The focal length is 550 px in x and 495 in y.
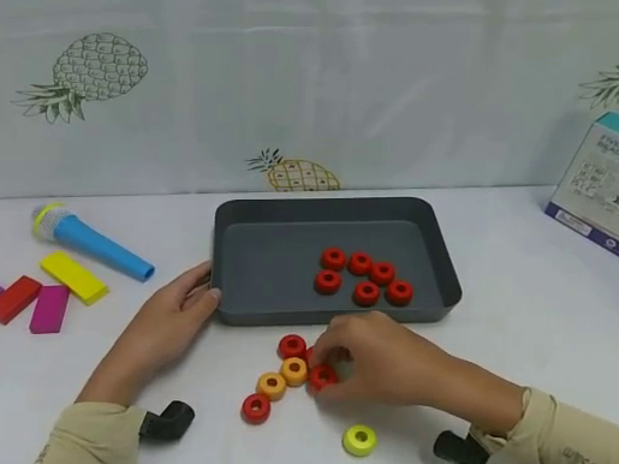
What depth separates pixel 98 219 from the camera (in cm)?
73.4

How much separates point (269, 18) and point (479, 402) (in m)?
0.412

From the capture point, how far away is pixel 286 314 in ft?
2.003

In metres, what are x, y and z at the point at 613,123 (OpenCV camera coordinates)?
(0.330, -0.131, 0.619)

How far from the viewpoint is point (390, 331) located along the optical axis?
0.468 m

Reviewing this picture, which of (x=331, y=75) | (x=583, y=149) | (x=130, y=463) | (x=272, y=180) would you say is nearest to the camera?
(x=130, y=463)

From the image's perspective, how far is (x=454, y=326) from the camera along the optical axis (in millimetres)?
619

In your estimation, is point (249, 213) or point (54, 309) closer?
point (54, 309)

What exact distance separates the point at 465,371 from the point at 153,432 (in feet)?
0.886

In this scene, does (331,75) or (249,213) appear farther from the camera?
(249,213)

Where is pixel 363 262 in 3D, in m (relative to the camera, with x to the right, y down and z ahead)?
(0.061, 0.039, 0.639)

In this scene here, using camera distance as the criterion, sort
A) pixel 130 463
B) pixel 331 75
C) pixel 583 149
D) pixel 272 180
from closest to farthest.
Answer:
pixel 130 463
pixel 331 75
pixel 583 149
pixel 272 180

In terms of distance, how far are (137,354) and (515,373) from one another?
15.01 inches

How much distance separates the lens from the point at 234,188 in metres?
0.735

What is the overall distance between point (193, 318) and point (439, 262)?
291 mm

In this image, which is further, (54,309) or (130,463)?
(54,309)

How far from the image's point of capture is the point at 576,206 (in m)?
0.705

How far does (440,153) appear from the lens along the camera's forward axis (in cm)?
70.8

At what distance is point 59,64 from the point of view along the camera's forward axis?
0.535m

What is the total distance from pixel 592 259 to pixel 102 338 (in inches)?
22.74

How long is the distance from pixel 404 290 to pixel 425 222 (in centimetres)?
11.5

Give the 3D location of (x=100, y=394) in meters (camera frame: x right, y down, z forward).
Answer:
(-0.180, 0.155, 0.461)

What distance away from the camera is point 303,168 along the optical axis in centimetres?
71.9
